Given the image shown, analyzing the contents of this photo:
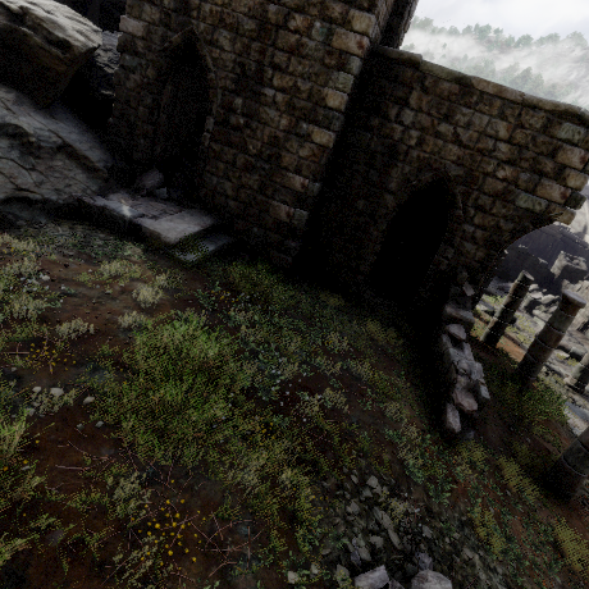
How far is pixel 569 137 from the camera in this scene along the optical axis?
904cm

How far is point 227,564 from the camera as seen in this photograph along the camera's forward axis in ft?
13.1

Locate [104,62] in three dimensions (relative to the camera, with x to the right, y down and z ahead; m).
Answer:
(-5.75, -7.06, 12.24)

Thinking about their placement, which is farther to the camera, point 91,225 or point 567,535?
point 91,225

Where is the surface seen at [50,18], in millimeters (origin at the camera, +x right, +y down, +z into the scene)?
(-5605, -6367, 9279)

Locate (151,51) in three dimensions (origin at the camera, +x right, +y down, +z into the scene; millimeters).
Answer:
(-3565, -6092, 10074)

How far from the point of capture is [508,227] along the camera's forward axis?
10.1 metres

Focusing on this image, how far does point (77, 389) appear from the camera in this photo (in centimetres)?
479

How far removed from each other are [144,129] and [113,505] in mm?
9730

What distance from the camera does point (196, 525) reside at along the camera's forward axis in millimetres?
4175

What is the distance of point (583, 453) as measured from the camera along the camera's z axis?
8.20 metres

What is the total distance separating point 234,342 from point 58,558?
3508 millimetres

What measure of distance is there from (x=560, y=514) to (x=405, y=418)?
381 cm

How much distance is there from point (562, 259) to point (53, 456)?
93.9 ft

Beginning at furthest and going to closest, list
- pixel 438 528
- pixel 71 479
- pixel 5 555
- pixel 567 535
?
pixel 567 535 → pixel 438 528 → pixel 71 479 → pixel 5 555

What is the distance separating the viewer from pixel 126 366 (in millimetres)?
5492

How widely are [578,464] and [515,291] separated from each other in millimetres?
7027

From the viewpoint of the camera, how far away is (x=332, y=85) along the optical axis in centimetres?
912

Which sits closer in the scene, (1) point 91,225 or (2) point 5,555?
(2) point 5,555

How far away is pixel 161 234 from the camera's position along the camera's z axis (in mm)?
9065

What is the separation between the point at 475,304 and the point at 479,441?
1078 cm

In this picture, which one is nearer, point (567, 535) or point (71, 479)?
point (71, 479)

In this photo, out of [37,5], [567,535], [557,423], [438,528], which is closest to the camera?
[438,528]
